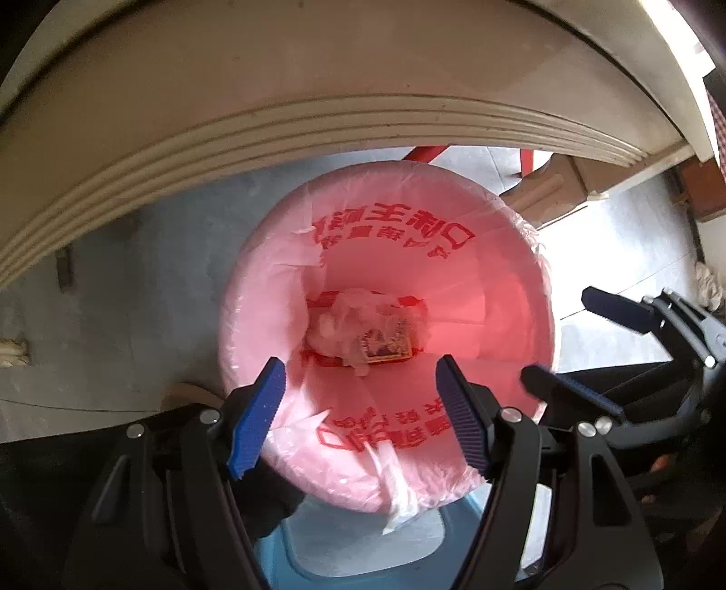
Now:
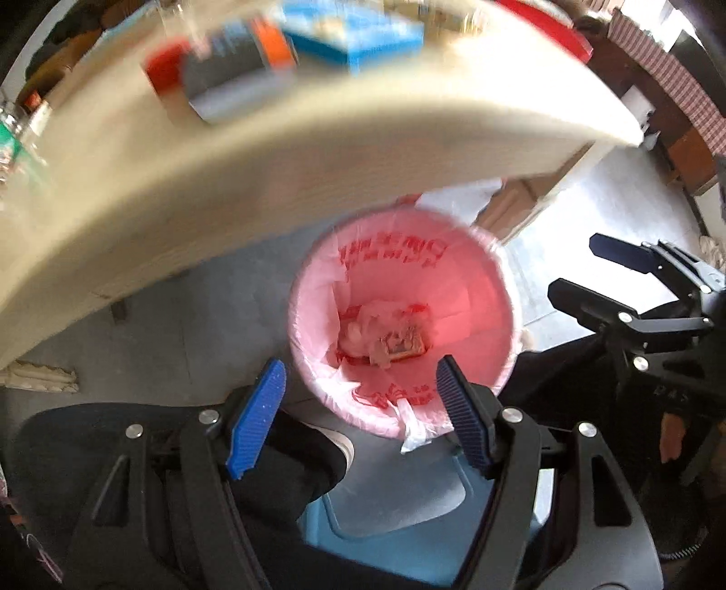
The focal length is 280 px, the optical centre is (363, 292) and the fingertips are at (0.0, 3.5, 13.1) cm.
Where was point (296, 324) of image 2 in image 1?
[234, 326]
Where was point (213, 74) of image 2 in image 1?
out of view
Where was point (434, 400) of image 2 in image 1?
[428, 445]
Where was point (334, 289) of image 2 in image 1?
[302, 276]
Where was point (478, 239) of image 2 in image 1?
[523, 234]
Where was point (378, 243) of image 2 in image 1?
[374, 216]
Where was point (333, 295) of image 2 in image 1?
[300, 284]
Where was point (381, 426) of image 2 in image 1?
[357, 499]
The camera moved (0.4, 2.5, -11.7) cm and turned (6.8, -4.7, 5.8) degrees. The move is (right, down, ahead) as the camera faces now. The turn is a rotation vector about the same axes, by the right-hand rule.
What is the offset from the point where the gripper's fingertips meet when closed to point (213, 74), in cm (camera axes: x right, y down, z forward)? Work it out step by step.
Match in image 1: out of view, so can't triangulate
Depth ≈ 7.8 cm
Right of the camera ≈ -6.4 cm
Down from the camera ≈ -9.3 cm
From the fingertips = (right, down, depth) − fingertips = (-6.4, -9.3, 7.8) − (0.0, 3.5, 13.1) = (-6.4, -12.8, -5.3) cm
Is that point where the fingertips would close? no
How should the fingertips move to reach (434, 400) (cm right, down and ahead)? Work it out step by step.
Match in image 1: (428, 445)
Lens distortion: too large to triangulate
Depth ≈ 32.1 cm
Right of the camera ≈ 8.9 cm
Down from the camera ≈ 13.5 cm
From the fingertips = (right, down, depth) − fingertips = (8.9, 13.5, 32.1) − (0.0, 3.5, 13.1) = (8.9, 10.0, 19.0) cm
Is that point where the fingertips would close? no
